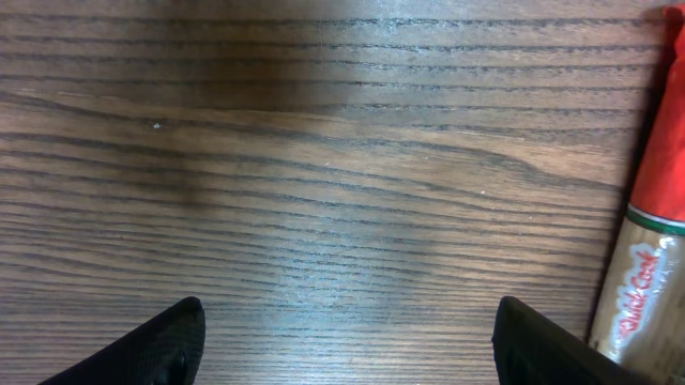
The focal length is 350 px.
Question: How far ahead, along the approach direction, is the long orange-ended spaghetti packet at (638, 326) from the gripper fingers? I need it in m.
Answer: approximately 0.031 m

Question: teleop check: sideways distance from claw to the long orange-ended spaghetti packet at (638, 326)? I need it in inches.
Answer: right: 4.7 in

